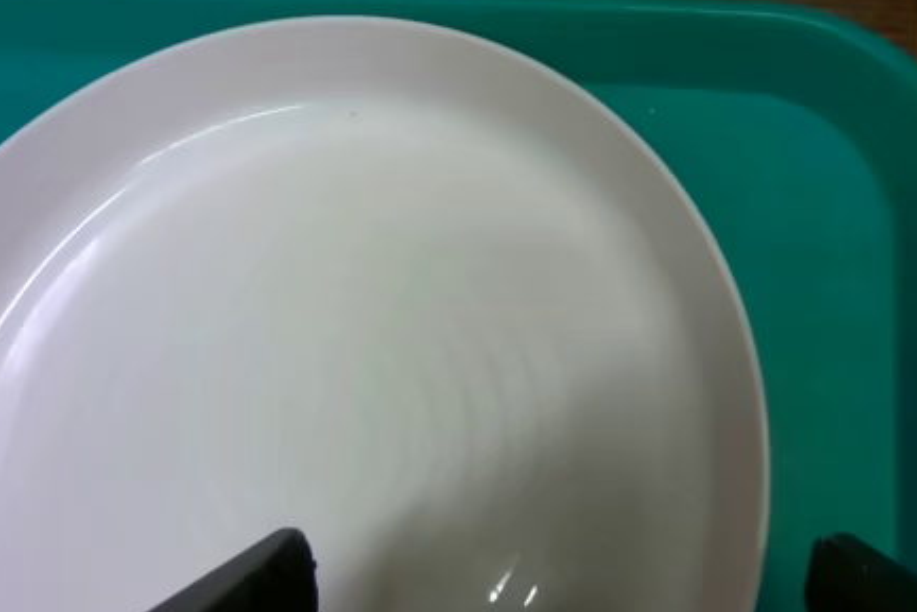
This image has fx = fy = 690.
To center the teal tray at (x=809, y=134) on the tool axis, the gripper moves 5.7 centimeters right and 4.3 centimeters up.
To point right at the plate at (x=319, y=294), the image-frame shift for the gripper is up.
Ignoring sideways offset, the plate at (x=319, y=294) is ahead of the fingertips along the gripper's pointing direction by 6.9 centimeters.
